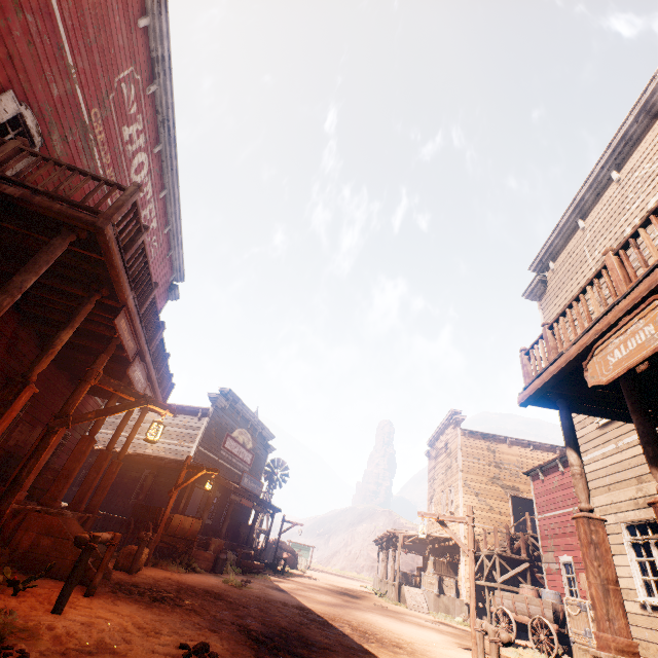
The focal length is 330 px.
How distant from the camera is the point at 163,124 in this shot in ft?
38.2

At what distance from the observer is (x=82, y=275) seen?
6438 millimetres

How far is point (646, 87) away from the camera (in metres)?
8.66

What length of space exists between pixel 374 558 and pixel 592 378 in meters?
66.9

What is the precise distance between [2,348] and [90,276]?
168 inches

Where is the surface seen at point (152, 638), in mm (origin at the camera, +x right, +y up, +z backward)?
(-2284, -4015, -4262)

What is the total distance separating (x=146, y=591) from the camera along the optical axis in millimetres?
6938

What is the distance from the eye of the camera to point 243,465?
23859mm

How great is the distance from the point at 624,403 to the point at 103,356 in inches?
371

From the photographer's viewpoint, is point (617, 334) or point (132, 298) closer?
point (617, 334)

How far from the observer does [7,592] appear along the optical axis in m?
4.73

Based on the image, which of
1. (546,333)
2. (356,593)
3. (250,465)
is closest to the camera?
(546,333)

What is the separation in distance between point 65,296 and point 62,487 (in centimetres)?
463

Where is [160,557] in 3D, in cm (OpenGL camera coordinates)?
(-669, -910, -1309)

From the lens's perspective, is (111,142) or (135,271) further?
(111,142)

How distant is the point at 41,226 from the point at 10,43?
3.63 meters

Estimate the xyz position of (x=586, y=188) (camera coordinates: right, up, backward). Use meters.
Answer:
(8.44, 4.60, -10.78)

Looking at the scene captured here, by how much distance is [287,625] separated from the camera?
22.9ft

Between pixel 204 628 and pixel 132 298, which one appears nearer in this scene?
pixel 204 628

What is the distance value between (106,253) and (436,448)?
102ft

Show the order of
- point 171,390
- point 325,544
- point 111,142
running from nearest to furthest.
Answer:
point 111,142 → point 171,390 → point 325,544

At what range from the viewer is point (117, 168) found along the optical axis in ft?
33.7

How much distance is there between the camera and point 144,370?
29.7 feet
